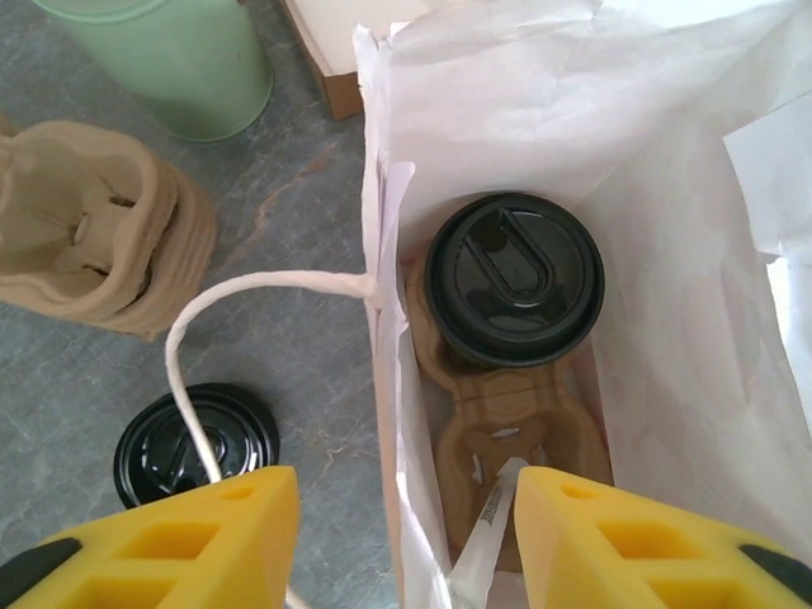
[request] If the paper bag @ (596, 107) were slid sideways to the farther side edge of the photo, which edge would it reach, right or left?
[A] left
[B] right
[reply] [A] left
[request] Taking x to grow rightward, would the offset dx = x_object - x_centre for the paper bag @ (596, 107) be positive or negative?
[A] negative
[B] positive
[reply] [B] positive
